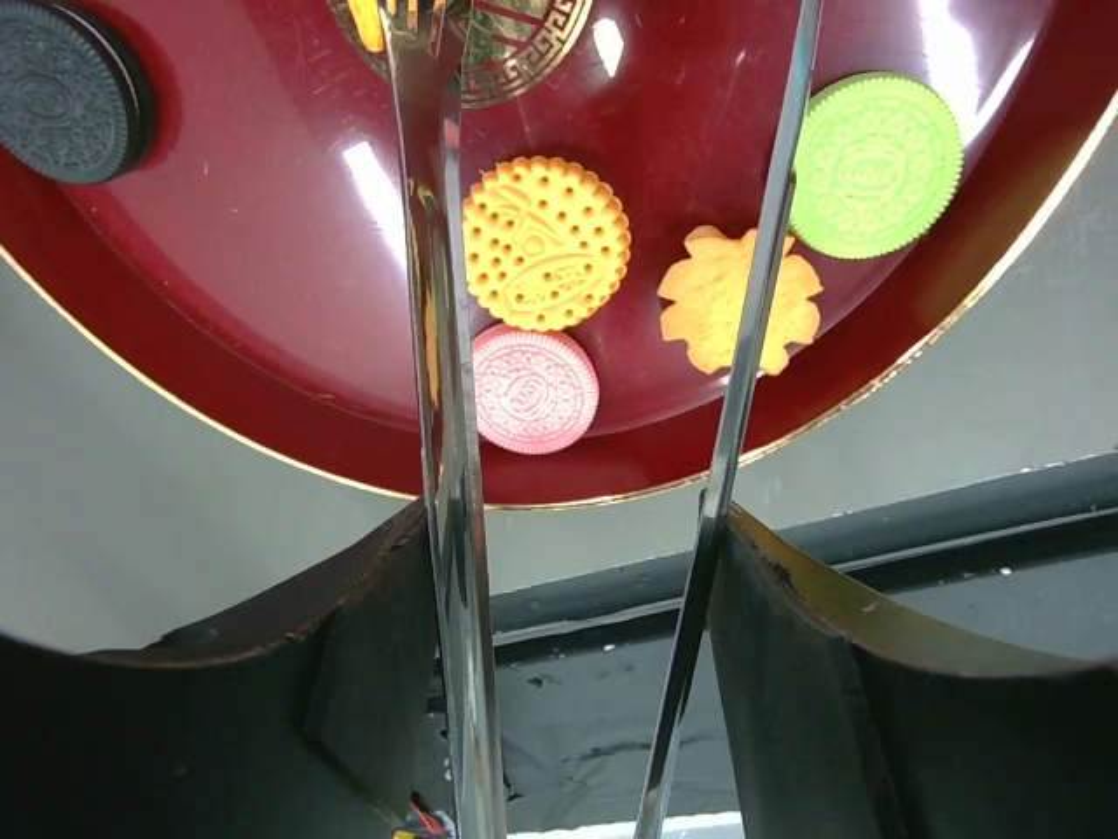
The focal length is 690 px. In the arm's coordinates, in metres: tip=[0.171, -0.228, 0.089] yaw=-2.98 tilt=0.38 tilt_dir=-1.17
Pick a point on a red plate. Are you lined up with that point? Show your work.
Red plate: at (264, 334)
Going straight down, the gripper lands at: (596, 376)
Gap right in the image ≈ -0.109 m
Gap up in the image ≈ 0.007 m
Image right, in the arm's axes = (cos(yaw), sin(yaw)) = (cos(-2.98), sin(-2.98)) = (-0.987, -0.161)
Image up, in the arm's axes = (-sin(yaw), cos(yaw)) = (0.161, -0.987)
Move = gap right × image right + gap up × image up = -0.109 × (-0.987, -0.161) + 0.007 × (0.161, -0.987) = (0.109, 0.011) m
New position = tip + move = (0.171, -0.228) + (0.109, 0.011) = (0.280, -0.217) m
Distance to move = √(0.109² + 0.011²) = 0.110 m
Lined up (within 0.02 m)? 0.110 ≥ 0.02, so no
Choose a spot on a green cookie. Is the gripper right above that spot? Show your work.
Green cookie: at (874, 166)
Going straight down, the gripper lands at: (596, 376)
Gap right in the image ≈ 0.069 m
Gap up in the image ≈ 0.062 m
Image right, in the arm's axes = (cos(yaw), sin(yaw)) = (cos(-2.98), sin(-2.98)) = (-0.987, -0.161)
Image up, in the arm's axes = (-sin(yaw), cos(yaw)) = (0.161, -0.987)
Move = gap right × image right + gap up × image up = 0.069 × (-0.987, -0.161) + 0.062 × (0.161, -0.987) = (-0.058, -0.072) m
New position = tip + move = (0.171, -0.228) + (-0.058, -0.072) = (0.113, -0.300) m
Distance to move = √((-0.058)² + (-0.072)²) = 0.092 m
Lined up (within 0.02 m)? 0.092 ≥ 0.02, so no
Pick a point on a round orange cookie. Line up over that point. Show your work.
Round orange cookie: at (545, 242)
Going straight down, the gripper lands at: (596, 376)
Gap right in the image ≈ -0.013 m
Gap up in the image ≈ 0.043 m
Image right, in the arm's axes = (cos(yaw), sin(yaw)) = (cos(-2.98), sin(-2.98)) = (-0.987, -0.161)
Image up, in the arm's axes = (-sin(yaw), cos(yaw)) = (0.161, -0.987)
Move = gap right × image right + gap up × image up = -0.013 × (-0.987, -0.161) + 0.043 × (0.161, -0.987) = (0.020, -0.040) m
New position = tip + move = (0.171, -0.228) + (0.020, -0.040) = (0.191, -0.268) m
Distance to move = √(0.020² + (-0.040)²) = 0.045 m
Lined up before moving (within 0.02 m)? 0.045 ≥ 0.02, so no
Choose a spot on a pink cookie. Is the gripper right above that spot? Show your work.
Pink cookie: at (533, 390)
Going straight down, the gripper lands at: (596, 376)
Gap right in the image ≈ -0.019 m
Gap up in the image ≈ -0.006 m
Image right, in the arm's axes = (cos(yaw), sin(yaw)) = (cos(-2.98), sin(-2.98)) = (-0.987, -0.161)
Image up, in the arm's axes = (-sin(yaw), cos(yaw)) = (0.161, -0.987)
Move = gap right × image right + gap up × image up = -0.019 × (-0.987, -0.161) + (-0.006) × (0.161, -0.987) = (0.018, 0.009) m
New position = tip + move = (0.171, -0.228) + (0.018, 0.009) = (0.189, -0.219) m
Distance to move = √(0.018² + 0.009²) = 0.02012 m
Lined up (within 0.02 m)? 0.02012 ≥ 0.02, so no
